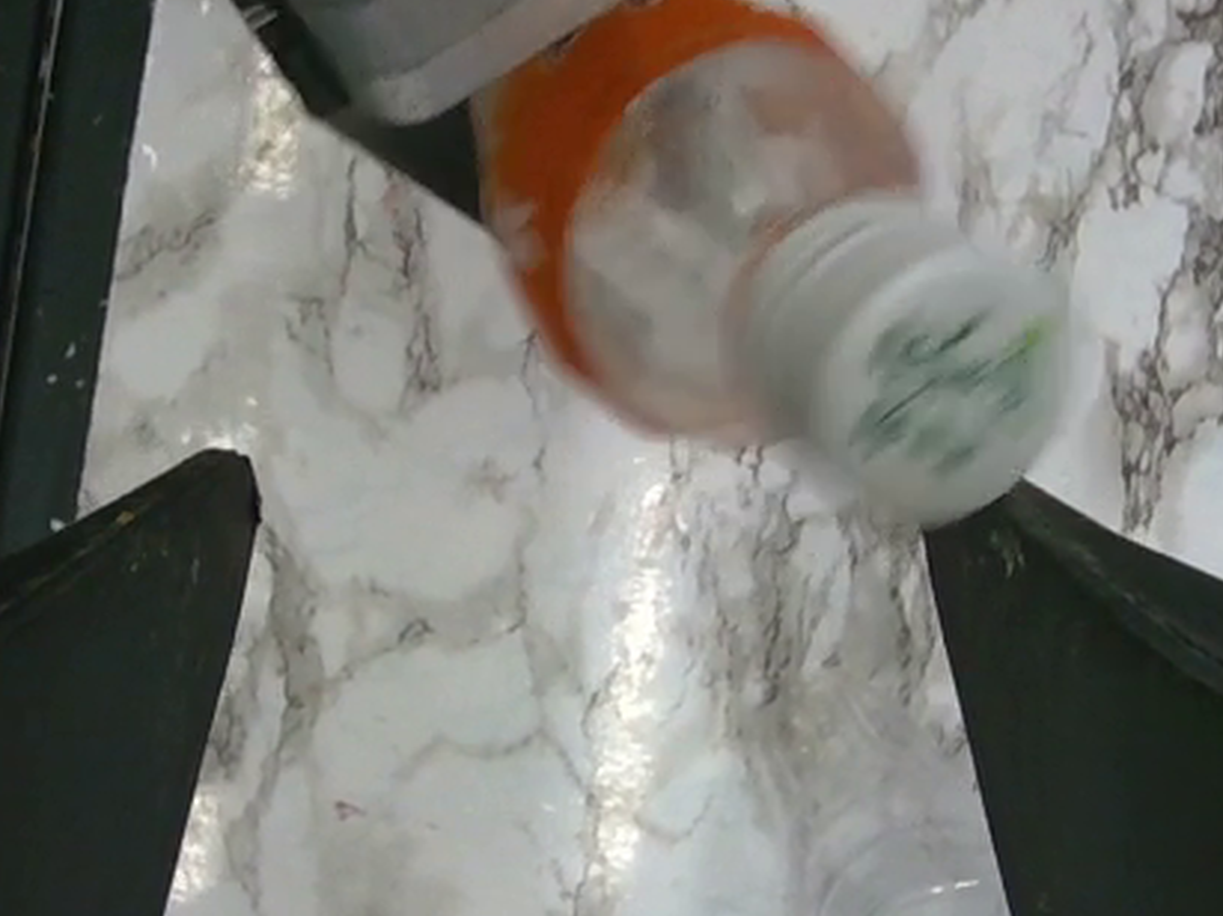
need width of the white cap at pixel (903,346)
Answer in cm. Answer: A gripper closing on the white cap at pixel (903,346) needs an opening of about 3.4 cm.
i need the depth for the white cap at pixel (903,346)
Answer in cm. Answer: The estimated depth of the white cap at pixel (903,346) from the camera is 10.7 cm.
